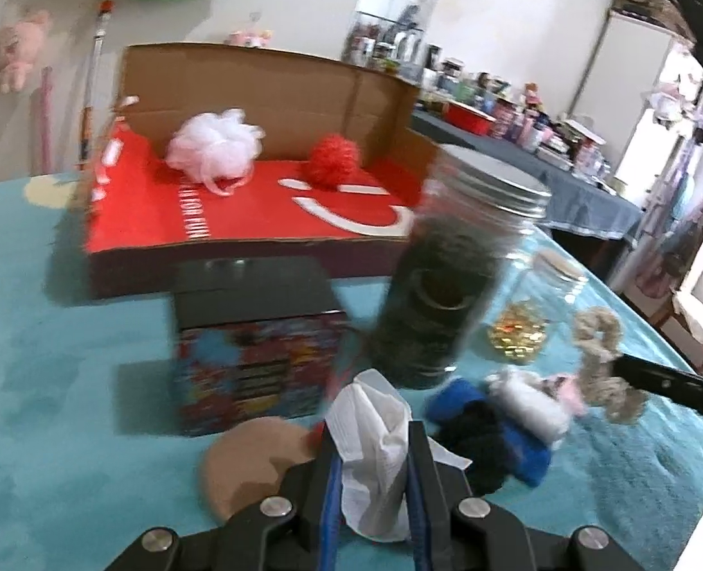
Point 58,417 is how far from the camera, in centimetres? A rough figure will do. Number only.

14

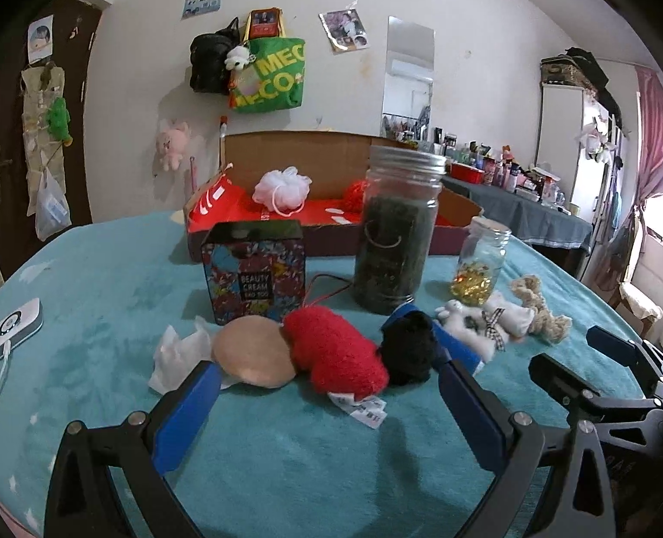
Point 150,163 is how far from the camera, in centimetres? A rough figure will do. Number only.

110

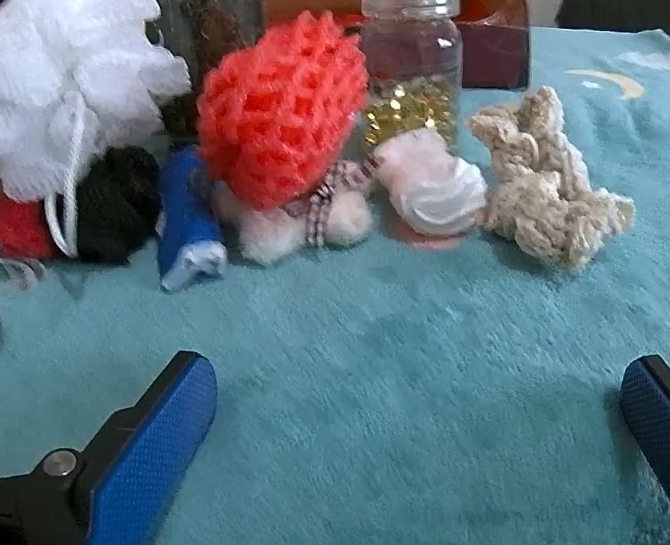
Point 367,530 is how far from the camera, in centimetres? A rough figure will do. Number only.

9

